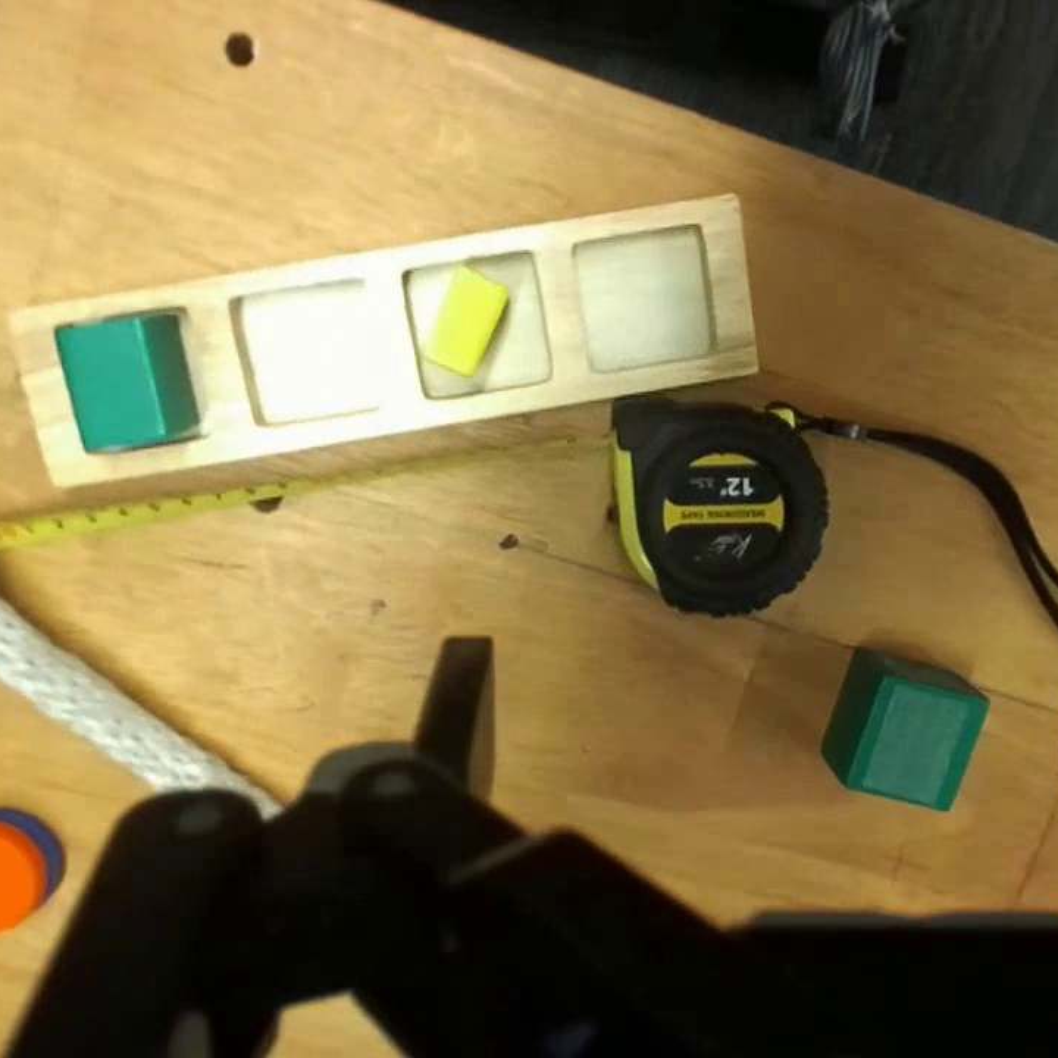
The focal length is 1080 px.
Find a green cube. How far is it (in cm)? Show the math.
Position in the image: (907, 732)
Edge pixels: (834, 706), (971, 755)
Size in the image = sqrt((971 - 834)^2 + (755 - 706)^2) = 145 px
Actual size: about 4.3 cm
Depth = focal length * actual size / size in the image = 1080 * 4.3 / 145 = 32.0 cm
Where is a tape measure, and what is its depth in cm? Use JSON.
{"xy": [722, 506], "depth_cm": 30.4}
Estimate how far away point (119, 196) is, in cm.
31.0
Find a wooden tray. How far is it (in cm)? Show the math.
Position in the image: (373, 420)
Edge pixels: (28, 402), (748, 281)
Size in the image = sqrt((748 - 28)^2 + (402 - 281)^2) = 730 px
Actual size: about 21.1 cm
Depth = focal length * actual size / size in the image = 1080 * 21.1 / 730 = 31.2 cm
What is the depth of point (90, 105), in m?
0.30
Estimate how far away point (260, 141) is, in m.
0.31
